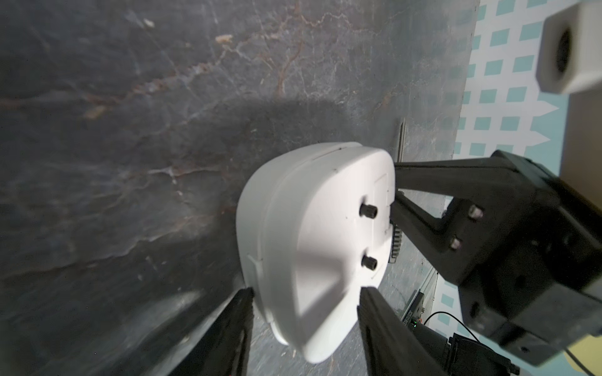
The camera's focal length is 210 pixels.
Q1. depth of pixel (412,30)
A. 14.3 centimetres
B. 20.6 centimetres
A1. B. 20.6 centimetres

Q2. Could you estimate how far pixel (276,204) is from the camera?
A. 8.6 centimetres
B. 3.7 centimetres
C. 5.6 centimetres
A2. A. 8.6 centimetres

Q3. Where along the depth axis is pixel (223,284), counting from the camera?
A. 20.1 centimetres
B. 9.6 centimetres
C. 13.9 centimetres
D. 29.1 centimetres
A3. B. 9.6 centimetres

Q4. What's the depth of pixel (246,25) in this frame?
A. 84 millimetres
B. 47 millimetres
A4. A. 84 millimetres

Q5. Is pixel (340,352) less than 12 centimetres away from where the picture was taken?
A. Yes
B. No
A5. B. No

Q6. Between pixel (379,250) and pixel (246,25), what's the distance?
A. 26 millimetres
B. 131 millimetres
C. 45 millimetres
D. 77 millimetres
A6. B. 131 millimetres

